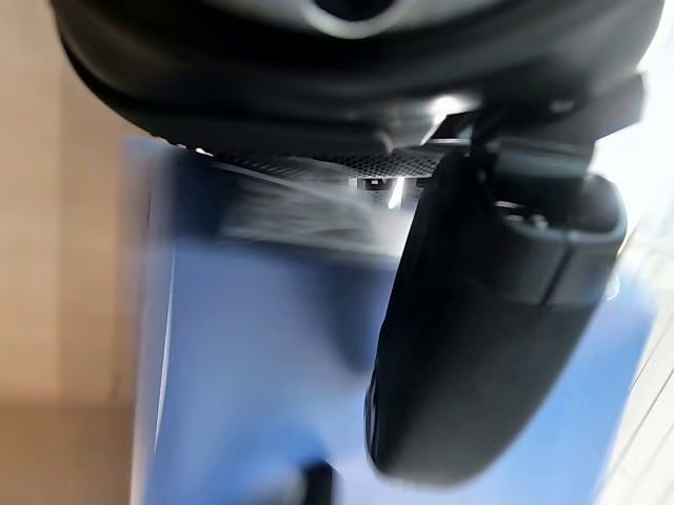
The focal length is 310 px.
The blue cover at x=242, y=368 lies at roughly 4 in from the camera.
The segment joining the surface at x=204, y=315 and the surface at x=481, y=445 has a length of 3 in.
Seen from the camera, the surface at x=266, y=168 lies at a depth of 3 in.
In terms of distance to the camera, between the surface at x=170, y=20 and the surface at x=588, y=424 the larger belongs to the surface at x=588, y=424.
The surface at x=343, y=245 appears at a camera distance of 4 in.
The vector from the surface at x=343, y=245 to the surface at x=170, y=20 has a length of 2 in.
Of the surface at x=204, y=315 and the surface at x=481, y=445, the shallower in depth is the surface at x=481, y=445.
